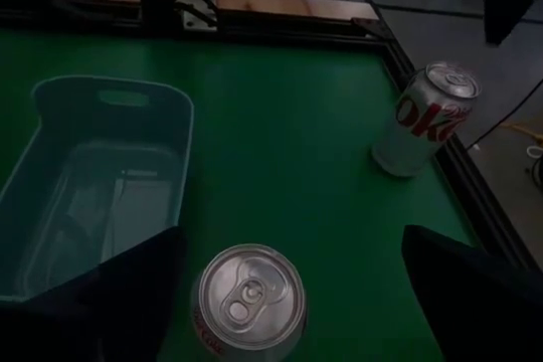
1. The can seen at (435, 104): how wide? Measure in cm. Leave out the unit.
6.4
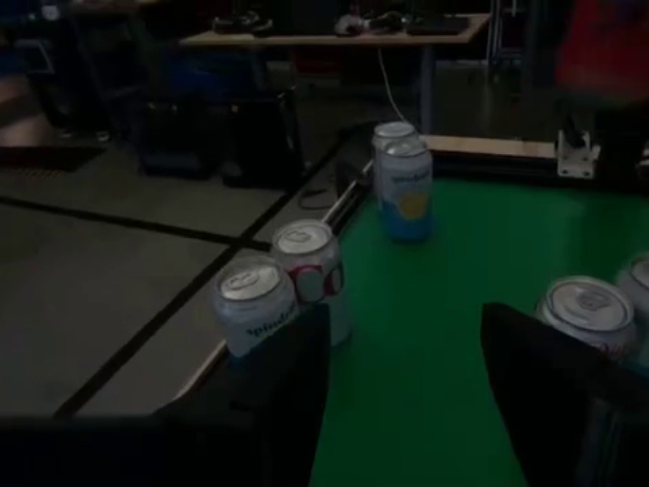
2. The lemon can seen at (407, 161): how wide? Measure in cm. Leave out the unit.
6.3
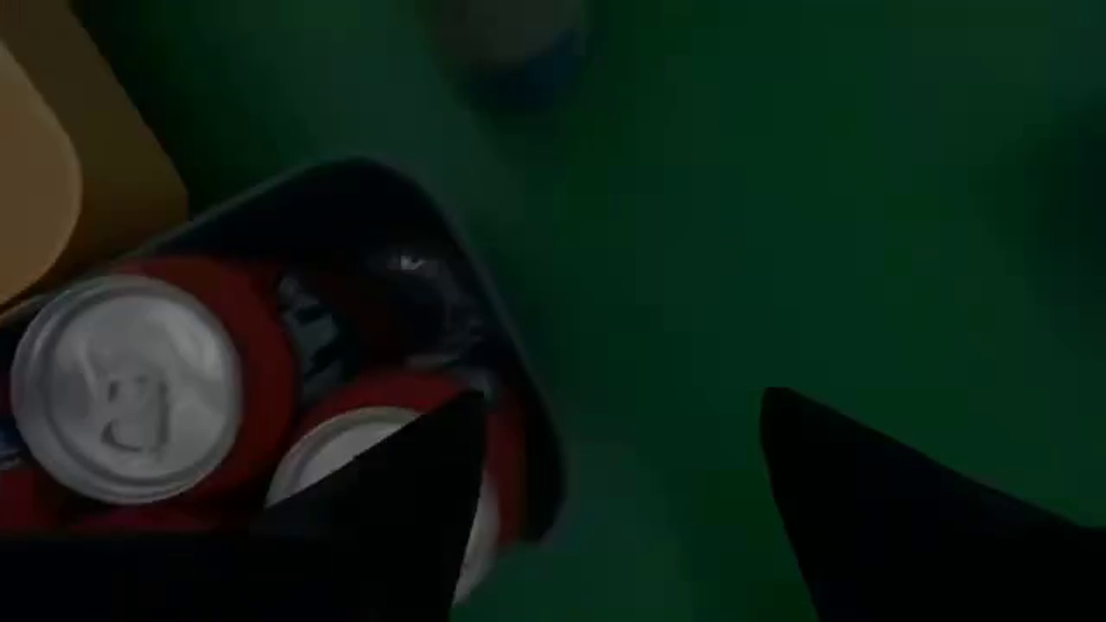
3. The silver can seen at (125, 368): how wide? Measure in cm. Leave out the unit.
5.3
